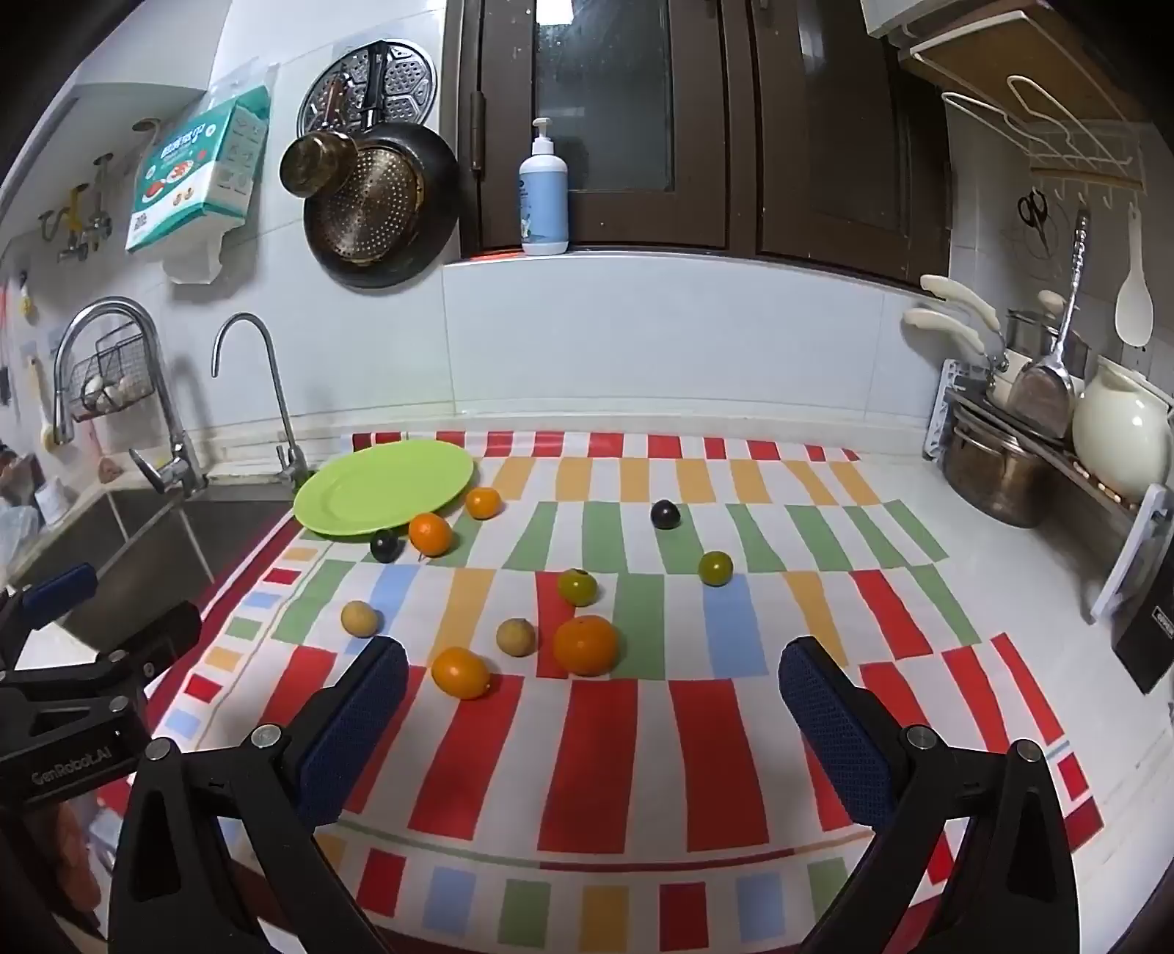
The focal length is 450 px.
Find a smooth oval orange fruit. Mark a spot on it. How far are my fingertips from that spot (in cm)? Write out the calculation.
Where the fingertips would meet: pixel (597, 629), depth ≈ 12.9 cm
Smooth oval orange fruit: pixel (585, 641), depth ≈ 26.7 cm
Ahead = object depth - fingertip depth = 26.7 - 12.9 = 13.8 cm
Right of the fingertips ≈ -0.7 cm
Down from the fingertips ≈ 4.6 cm
Distance = √(ahead² + right² + down²) = √(13.8² + (-0.7)² + 4.6²) = 14.6 cm
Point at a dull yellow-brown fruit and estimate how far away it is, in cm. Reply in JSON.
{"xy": [360, 621], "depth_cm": 28.9}
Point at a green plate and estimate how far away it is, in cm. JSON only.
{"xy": [376, 488], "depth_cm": 48.3}
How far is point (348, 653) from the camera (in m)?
0.282
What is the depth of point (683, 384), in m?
0.559
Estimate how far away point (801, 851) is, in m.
0.162
